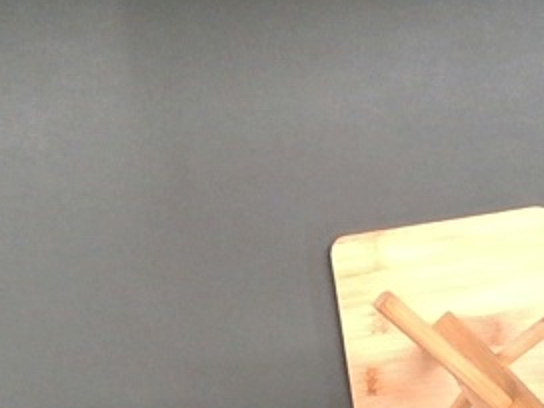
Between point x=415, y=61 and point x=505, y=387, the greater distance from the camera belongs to point x=415, y=61.
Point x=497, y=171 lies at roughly 560 mm from the camera.
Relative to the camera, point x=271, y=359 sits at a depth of 571 mm.
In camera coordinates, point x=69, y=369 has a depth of 580 mm.
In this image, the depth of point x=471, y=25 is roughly 559 mm.
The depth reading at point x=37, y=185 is 578 mm.
